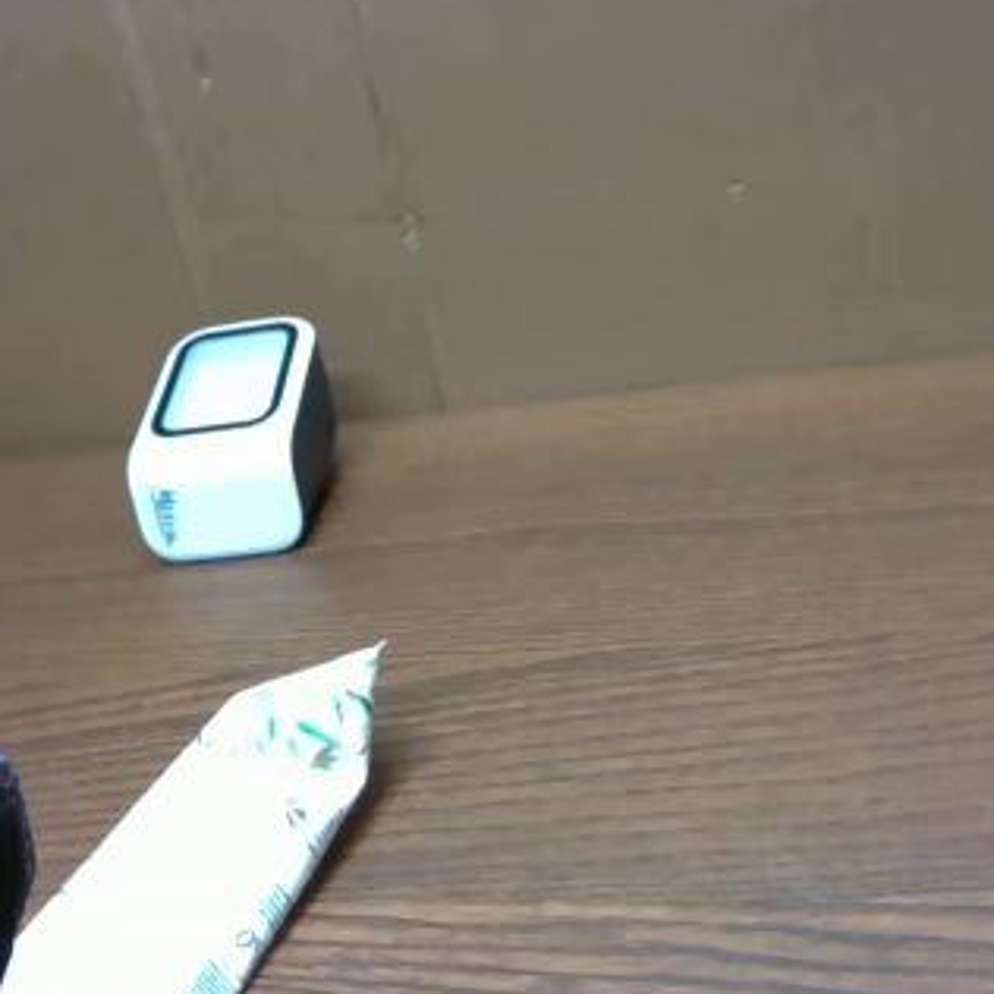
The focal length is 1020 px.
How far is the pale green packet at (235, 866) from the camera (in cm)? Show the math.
Physical span ≈ 5.5 cm
Edge pixels: (149, 791), (287, 911)
Span in pixels = √((287 - 149)² + (911 - 791)²) = 183 px
Distance from the camera = focal length × physical span / span in pixels = 1020 × 5.5 / 183 = 30.7 cm
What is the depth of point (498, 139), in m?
0.58
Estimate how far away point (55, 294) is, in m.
0.67
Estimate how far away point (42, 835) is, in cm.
37.0
